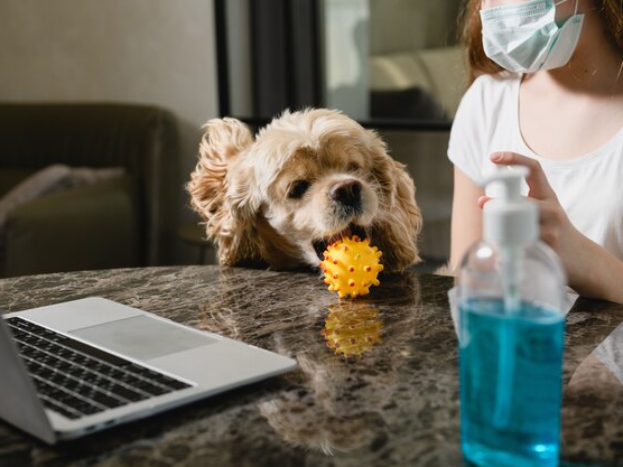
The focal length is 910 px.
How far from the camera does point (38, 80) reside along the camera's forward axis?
4336mm

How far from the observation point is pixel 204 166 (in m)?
1.47

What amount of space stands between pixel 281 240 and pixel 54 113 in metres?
2.91

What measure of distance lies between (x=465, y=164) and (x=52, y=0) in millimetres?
3060

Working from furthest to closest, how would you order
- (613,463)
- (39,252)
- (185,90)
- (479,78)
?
(185,90)
(39,252)
(479,78)
(613,463)

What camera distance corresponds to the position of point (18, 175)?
13.1ft

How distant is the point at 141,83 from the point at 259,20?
0.73m

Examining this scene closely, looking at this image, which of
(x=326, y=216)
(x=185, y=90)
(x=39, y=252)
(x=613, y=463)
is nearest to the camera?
(x=613, y=463)

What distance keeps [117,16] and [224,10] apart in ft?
2.33

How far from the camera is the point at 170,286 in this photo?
1.32 metres

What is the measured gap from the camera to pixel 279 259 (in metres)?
1.43

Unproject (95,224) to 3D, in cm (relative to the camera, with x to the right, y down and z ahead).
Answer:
(-82, -3, 344)

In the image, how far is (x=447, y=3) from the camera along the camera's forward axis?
3002 mm

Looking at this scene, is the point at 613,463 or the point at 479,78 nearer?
the point at 613,463

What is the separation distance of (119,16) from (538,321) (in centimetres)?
367

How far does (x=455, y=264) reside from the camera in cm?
153

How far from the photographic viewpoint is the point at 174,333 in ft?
3.36

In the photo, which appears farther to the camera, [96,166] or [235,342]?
[96,166]

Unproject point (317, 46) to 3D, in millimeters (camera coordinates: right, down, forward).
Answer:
(23, -704, 3416)

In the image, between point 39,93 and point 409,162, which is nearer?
point 409,162

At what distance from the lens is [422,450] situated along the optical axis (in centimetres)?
74

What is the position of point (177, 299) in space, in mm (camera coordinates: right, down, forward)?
(-183, 91, 1243)

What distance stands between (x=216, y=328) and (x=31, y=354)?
0.74 ft
